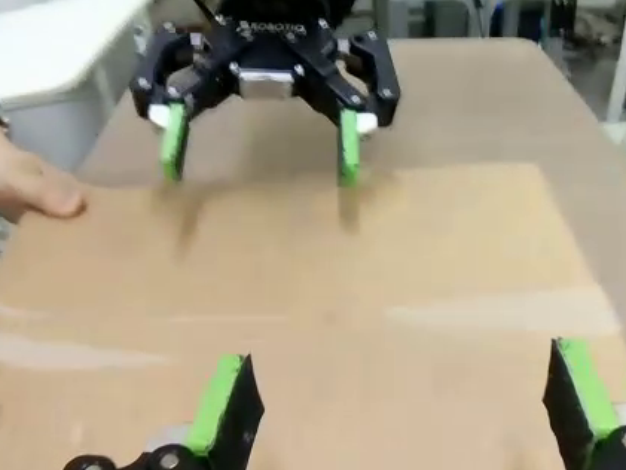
**Which has the lower depth value, point x=139, y=88 or point x=255, y=452?**
Point x=255, y=452

**Depth to the lid at x=332, y=278, please.**
26.0 cm

**depth from camera for point x=91, y=45**
90.2 cm

**Quick one: depth of point x=210, y=119?**
61.7 cm

